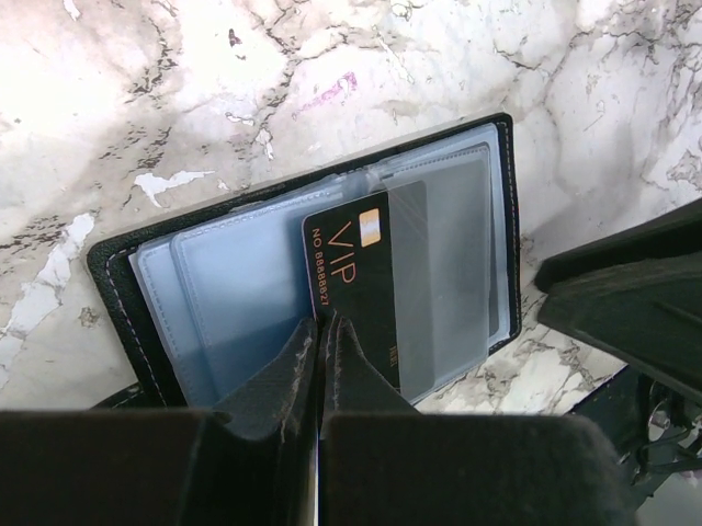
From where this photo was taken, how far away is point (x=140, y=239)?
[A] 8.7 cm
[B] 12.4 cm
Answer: B
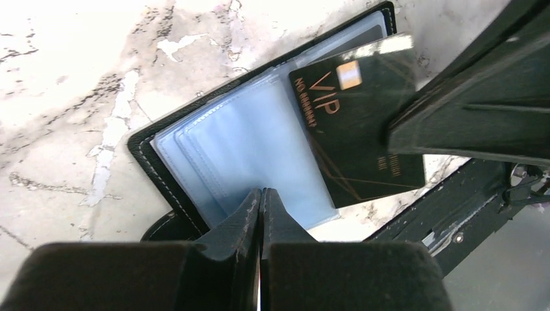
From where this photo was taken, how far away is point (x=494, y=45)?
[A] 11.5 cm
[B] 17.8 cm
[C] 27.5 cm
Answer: A
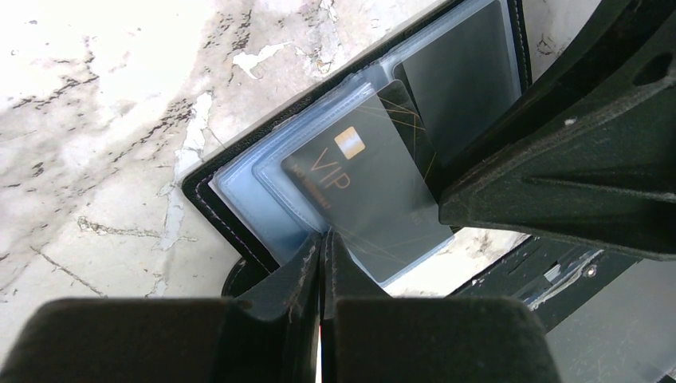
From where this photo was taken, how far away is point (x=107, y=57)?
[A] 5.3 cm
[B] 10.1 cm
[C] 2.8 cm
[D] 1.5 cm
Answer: B
